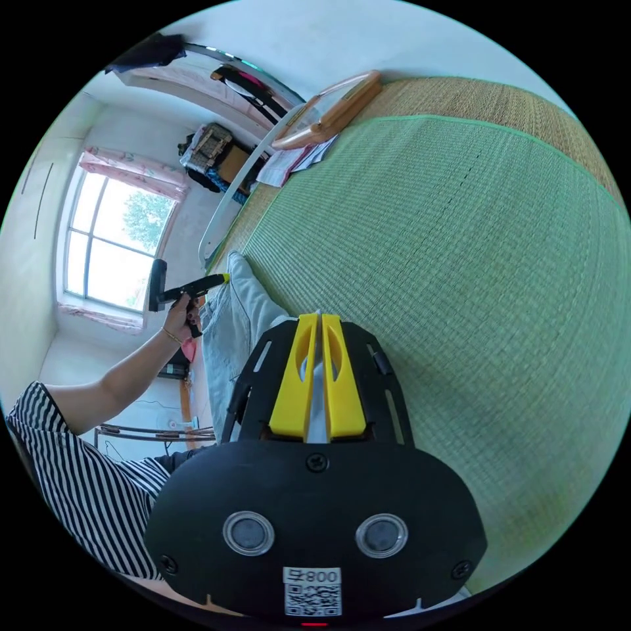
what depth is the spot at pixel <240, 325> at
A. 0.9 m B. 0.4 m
B
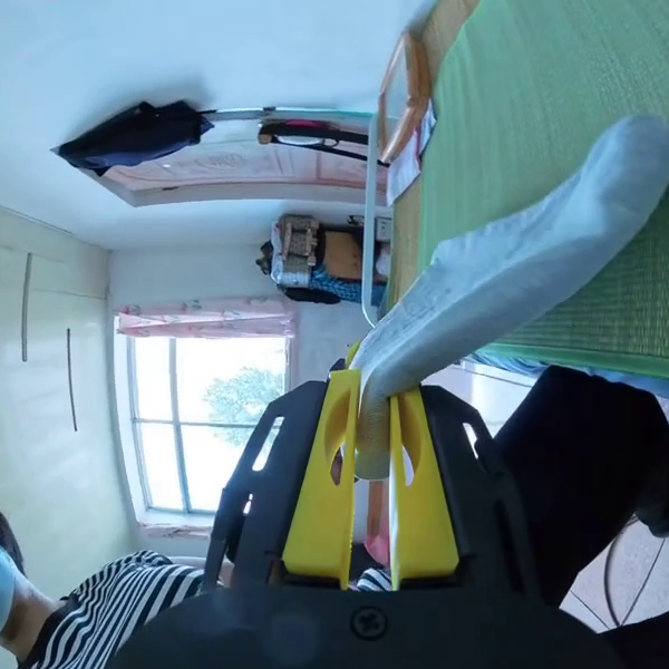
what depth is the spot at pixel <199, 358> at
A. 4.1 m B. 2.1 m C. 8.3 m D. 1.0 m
A
